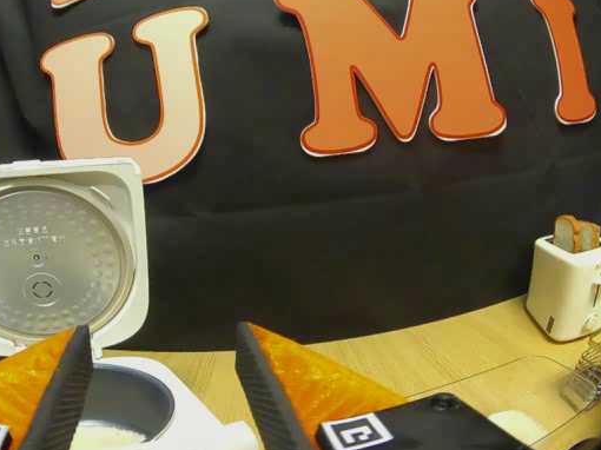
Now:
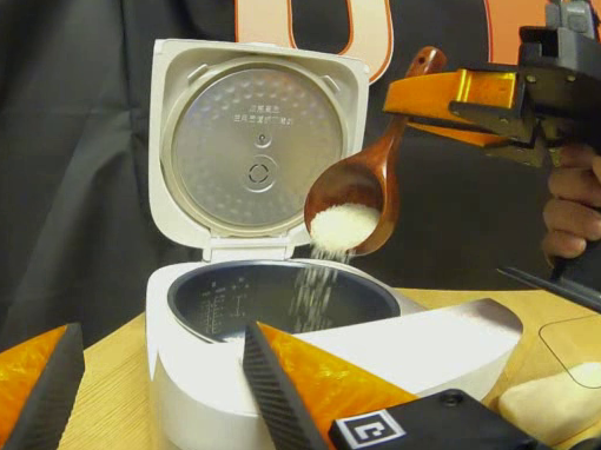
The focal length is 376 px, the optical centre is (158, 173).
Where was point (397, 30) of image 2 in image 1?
[209, 99]
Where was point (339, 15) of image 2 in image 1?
[151, 92]
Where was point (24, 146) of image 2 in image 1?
out of view
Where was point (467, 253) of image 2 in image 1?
[334, 311]
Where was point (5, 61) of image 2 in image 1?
out of view
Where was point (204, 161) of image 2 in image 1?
out of view
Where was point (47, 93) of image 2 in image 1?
out of view
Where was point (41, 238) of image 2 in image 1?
out of view
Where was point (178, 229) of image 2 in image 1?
out of view
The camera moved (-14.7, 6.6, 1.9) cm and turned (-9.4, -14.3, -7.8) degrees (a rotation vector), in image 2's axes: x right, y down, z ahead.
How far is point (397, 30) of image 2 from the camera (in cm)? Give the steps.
In image 1: (209, 99)
Lens distortion: too large to triangulate
Depth ≈ 47.3 cm
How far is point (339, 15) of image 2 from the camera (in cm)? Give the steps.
In image 1: (151, 92)
Lens distortion: too large to triangulate
Depth ≈ 53.1 cm
